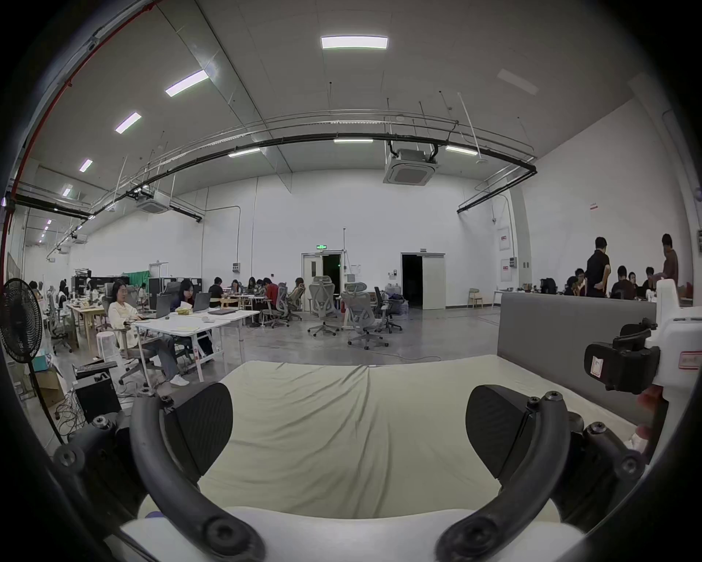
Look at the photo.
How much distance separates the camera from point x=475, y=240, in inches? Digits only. 284.4
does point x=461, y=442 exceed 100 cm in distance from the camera No.
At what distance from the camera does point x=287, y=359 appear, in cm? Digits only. 277.5
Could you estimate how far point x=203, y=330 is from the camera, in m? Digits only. 1.286
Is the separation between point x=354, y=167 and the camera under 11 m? Yes.
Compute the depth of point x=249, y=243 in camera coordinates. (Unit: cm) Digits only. 718.3
